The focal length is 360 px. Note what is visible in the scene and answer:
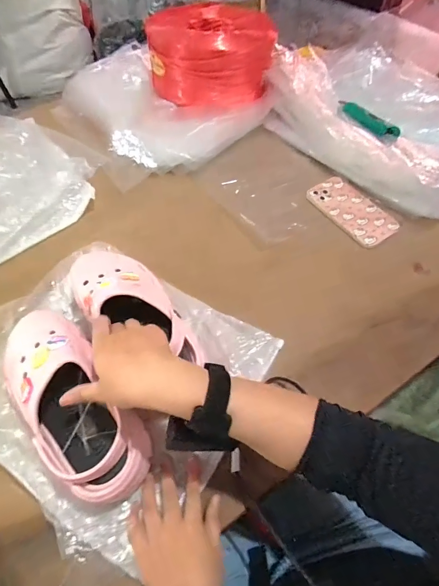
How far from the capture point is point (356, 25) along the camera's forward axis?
205.4 cm

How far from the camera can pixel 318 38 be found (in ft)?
7.064

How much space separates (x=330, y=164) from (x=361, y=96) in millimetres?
213

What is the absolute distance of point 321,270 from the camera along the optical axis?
57.3cm

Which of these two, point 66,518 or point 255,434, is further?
point 66,518

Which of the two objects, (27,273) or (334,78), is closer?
(27,273)

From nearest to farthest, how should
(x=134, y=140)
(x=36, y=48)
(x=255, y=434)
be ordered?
1. (x=255, y=434)
2. (x=134, y=140)
3. (x=36, y=48)

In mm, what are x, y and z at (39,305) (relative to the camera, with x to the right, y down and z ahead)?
(-270, 18, 538)

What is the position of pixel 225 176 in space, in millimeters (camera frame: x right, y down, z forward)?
(12, -225, 690)

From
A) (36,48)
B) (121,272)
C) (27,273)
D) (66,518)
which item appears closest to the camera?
(66,518)

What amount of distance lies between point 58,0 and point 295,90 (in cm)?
166.1

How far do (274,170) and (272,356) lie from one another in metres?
0.372

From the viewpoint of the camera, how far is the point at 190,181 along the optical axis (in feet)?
2.264

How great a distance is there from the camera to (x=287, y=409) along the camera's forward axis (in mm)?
332

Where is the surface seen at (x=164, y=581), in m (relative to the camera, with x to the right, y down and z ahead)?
(-0.055, 0.287, 0.357)

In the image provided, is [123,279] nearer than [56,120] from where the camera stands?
Yes

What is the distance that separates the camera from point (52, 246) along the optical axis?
0.650 m

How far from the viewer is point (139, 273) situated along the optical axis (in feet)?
1.659

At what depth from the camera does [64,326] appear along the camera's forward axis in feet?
1.542

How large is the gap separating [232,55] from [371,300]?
586 mm

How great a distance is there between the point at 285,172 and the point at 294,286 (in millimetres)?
226

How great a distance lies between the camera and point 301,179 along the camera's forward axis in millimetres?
671

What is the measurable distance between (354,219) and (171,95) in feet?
1.640
